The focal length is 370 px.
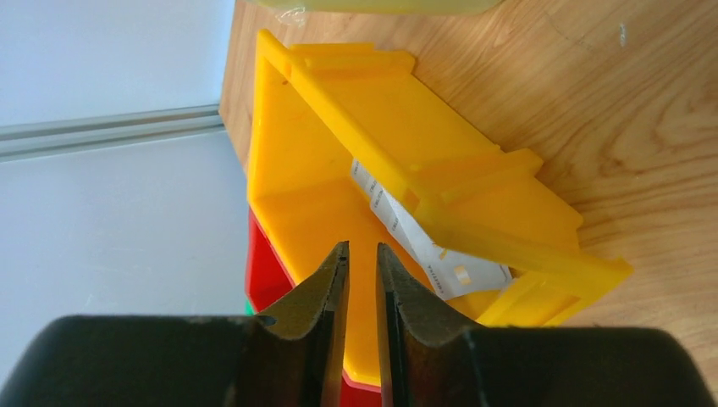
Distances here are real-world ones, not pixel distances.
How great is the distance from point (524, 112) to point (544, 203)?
43 millimetres

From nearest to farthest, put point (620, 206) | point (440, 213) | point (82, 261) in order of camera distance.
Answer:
point (440, 213), point (620, 206), point (82, 261)

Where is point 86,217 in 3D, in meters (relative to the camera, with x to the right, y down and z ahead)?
(-0.351, 0.013, 0.455)

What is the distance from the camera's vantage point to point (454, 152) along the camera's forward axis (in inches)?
6.05

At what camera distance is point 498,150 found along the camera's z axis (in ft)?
0.509

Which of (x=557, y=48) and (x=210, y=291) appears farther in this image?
(x=210, y=291)

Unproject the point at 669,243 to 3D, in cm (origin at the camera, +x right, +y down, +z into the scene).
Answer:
(10.9, 1.3, 13.0)

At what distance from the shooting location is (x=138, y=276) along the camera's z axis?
451mm

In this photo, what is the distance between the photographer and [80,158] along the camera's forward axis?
48.0 cm

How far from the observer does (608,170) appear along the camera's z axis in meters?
0.140

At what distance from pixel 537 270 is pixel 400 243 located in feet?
0.434

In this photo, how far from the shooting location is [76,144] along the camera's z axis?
47.7cm

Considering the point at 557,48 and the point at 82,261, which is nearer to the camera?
the point at 557,48

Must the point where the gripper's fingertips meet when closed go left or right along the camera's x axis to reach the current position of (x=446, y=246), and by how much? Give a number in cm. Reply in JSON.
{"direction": "right", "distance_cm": 2.6}

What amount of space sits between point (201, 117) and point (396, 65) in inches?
17.70

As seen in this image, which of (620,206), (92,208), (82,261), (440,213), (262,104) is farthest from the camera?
(92,208)

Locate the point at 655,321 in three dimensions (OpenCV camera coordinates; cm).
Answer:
(11.2, 4.4, 14.0)

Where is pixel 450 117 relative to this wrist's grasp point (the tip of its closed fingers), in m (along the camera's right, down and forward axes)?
(0.043, -0.062, 0.031)

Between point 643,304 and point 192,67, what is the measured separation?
1.682 ft

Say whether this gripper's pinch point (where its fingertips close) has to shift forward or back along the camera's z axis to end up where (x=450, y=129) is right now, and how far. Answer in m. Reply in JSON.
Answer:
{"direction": "forward", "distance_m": 0.022}

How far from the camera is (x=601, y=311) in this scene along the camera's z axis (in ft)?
0.512

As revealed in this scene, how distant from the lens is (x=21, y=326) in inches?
15.25

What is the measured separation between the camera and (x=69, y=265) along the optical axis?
1.399 ft

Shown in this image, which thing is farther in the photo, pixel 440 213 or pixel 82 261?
pixel 82 261

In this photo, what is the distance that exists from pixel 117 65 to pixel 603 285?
508 millimetres

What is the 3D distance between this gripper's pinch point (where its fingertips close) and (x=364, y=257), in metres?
0.086

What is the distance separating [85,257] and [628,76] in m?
0.540
